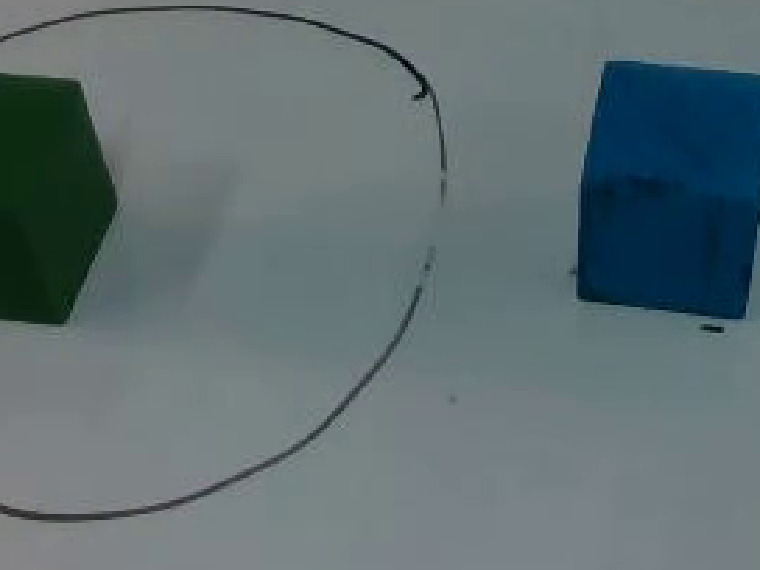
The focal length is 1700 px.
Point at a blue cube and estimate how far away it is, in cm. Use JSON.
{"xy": [680, 135], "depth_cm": 45.9}
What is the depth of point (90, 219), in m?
0.492
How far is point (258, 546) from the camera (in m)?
0.436
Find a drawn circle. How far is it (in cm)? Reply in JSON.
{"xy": [266, 261], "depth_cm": 50.0}
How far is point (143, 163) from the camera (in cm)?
52.7
